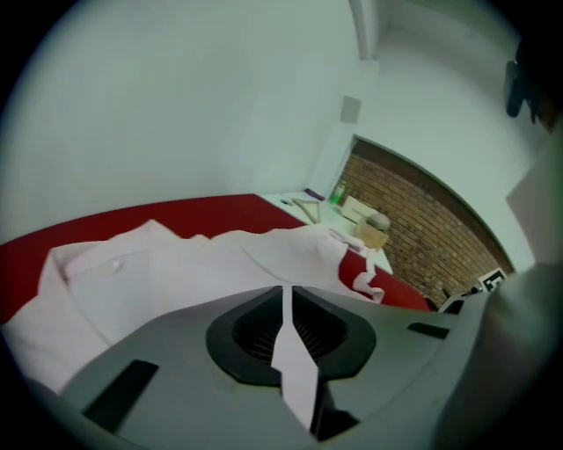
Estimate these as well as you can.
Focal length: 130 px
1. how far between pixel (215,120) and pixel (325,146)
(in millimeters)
Close to 975 mm.
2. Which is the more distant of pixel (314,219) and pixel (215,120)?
Pixel (314,219) is deeper.
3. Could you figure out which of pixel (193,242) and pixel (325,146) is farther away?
It's pixel (325,146).
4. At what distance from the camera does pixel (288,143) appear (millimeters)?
Approximately 570 mm.
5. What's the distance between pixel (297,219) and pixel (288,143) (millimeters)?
My estimate is 372 mm.
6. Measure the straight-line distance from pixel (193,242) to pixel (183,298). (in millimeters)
About 87 mm apart.
